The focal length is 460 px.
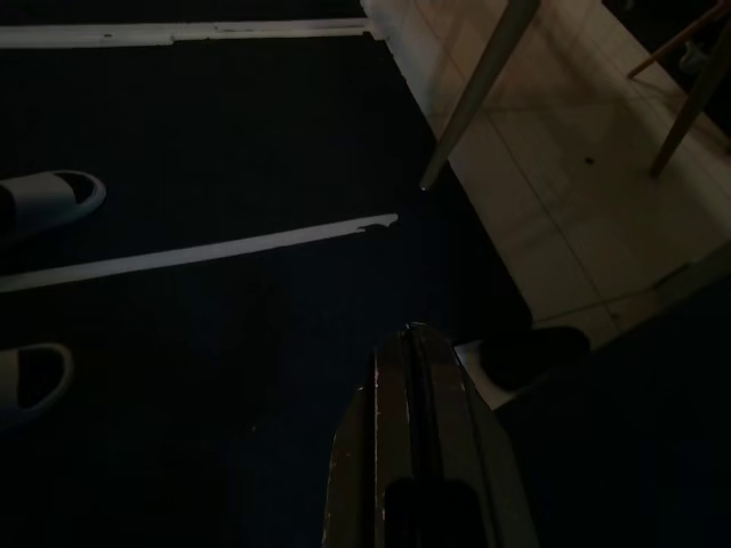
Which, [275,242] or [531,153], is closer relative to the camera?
[275,242]

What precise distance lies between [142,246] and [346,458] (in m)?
0.884

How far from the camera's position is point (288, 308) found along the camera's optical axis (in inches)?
33.78

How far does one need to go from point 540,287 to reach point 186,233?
29.15 inches

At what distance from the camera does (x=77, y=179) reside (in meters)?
0.849

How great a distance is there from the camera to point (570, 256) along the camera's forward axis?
1053mm

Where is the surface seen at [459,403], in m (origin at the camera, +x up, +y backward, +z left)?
(-0.022, -0.077, -0.016)

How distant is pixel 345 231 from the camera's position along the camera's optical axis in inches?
37.58

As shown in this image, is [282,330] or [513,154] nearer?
[282,330]

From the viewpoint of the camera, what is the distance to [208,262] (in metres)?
0.865

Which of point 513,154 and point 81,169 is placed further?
point 513,154

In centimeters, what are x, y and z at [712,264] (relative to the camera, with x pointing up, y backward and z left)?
(1.5, -93.7, -71.7)

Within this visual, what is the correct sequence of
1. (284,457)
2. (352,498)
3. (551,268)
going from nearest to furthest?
(352,498) → (284,457) → (551,268)

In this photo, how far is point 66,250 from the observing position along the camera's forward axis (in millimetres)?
821

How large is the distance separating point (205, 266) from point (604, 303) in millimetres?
844

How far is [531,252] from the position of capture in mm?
1038

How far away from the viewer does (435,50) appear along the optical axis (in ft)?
4.354

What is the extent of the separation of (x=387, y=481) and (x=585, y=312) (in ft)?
3.403

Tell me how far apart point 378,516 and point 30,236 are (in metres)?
0.963

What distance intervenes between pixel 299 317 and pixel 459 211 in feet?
1.459

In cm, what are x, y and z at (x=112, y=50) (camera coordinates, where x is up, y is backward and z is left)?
(51.1, -106.0, 57.9)

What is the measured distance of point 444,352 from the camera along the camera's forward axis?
93mm

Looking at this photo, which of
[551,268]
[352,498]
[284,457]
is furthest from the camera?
[551,268]
